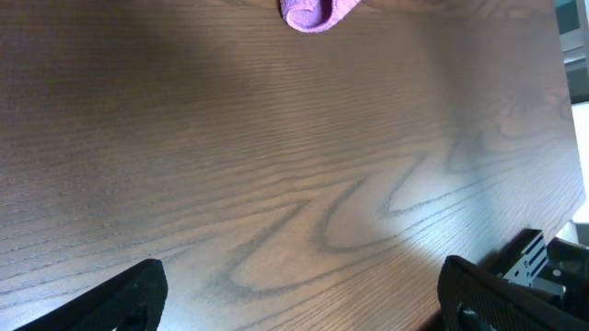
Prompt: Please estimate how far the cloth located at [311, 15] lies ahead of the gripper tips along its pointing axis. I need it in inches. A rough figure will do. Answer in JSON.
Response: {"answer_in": 10}

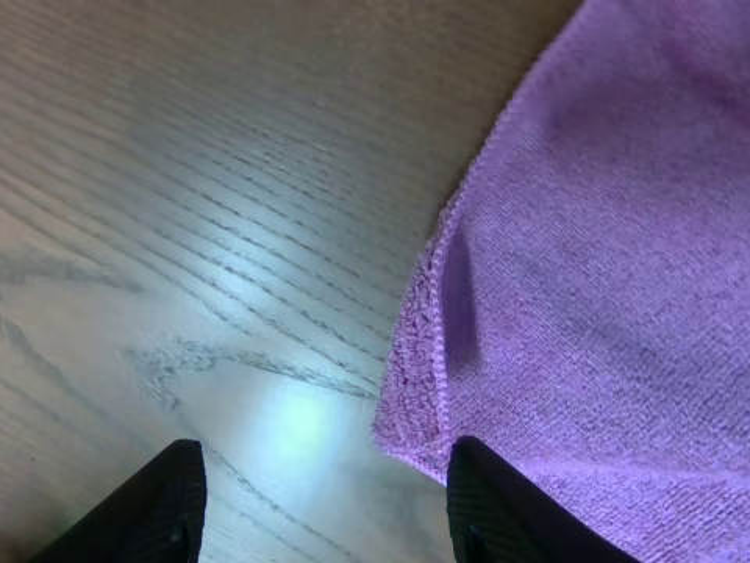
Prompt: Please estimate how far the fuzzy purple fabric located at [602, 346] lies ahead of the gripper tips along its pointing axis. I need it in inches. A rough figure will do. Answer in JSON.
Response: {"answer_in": 3}

